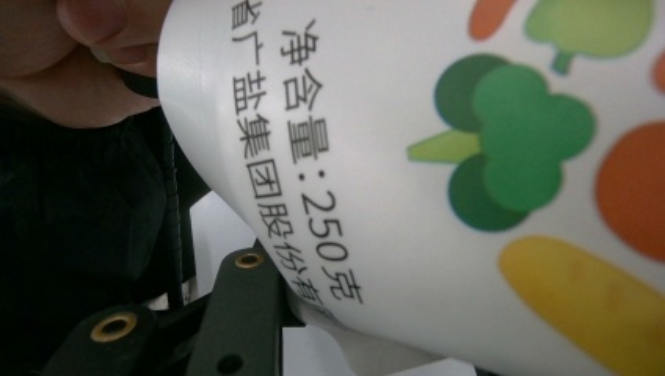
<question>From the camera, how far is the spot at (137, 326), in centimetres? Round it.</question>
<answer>around 7 centimetres</answer>
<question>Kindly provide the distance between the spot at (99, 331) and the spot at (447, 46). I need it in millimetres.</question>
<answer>around 86 millimetres</answer>
